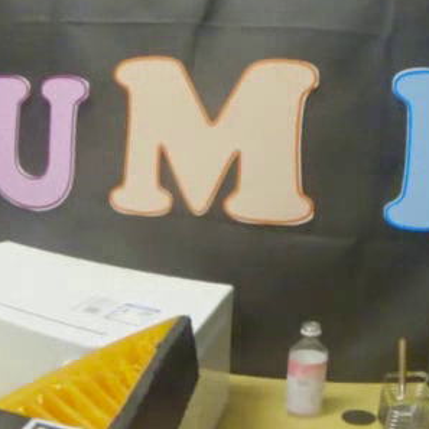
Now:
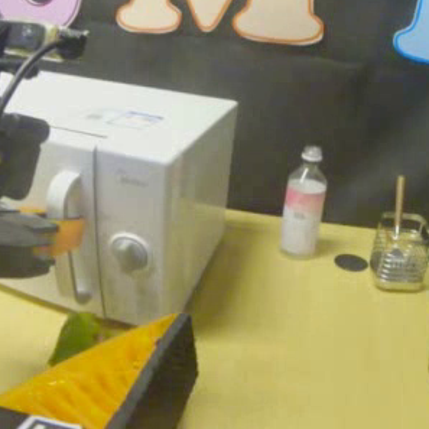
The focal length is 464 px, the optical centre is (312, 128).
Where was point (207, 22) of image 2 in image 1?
[198, 205]
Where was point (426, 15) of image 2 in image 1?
[414, 184]
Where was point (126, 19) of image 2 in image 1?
[118, 201]
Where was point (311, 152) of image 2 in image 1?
[309, 327]
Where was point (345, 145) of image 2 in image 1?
[346, 310]
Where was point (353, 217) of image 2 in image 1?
[359, 374]
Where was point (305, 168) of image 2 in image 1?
[305, 341]
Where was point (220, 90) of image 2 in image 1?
[215, 273]
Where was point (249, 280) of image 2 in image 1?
out of view
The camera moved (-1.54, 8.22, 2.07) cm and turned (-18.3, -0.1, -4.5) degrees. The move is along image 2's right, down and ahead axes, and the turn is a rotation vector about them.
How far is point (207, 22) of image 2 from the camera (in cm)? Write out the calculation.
In image 1: (198, 205)
Lens distortion: too large to triangulate
Depth by eye ~ 76.4 cm
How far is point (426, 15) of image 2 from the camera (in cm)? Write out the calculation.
In image 1: (414, 184)
Lens distortion: too large to triangulate
Depth by eye ~ 72.5 cm
